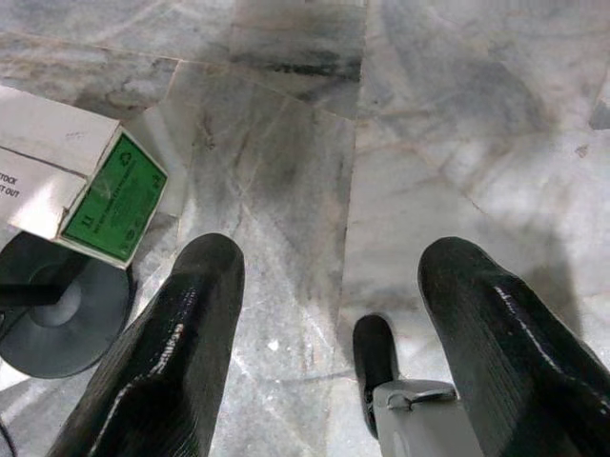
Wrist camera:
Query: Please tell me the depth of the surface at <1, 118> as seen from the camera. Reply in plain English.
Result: About 62.8 cm.
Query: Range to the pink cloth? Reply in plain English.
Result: I can't see the pink cloth here.
